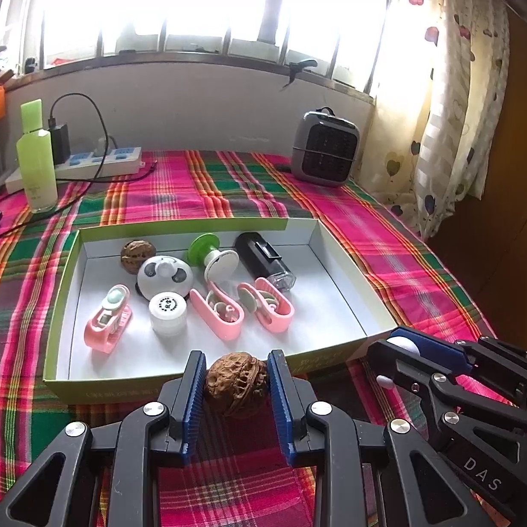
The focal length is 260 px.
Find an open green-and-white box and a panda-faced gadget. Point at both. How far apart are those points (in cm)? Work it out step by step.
Open green-and-white box: pixel (143, 359), depth ≈ 16.7 cm
Panda-faced gadget: pixel (164, 274), depth ≈ 19.5 cm
Difference in the image plane ≈ 5.9 cm
Depth difference = 19.5 − 16.7 = 2.8 cm
Straight-line distance = √(difference in the image plane² + depth difference²) = √(5.9² + 2.8²) = 6.5 cm
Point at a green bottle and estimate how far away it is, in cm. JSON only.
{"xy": [36, 162], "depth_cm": 22.9}
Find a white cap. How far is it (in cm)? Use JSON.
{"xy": [168, 312], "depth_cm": 17.4}
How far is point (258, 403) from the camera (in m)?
0.105
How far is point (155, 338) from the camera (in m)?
0.180
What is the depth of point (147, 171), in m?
0.379
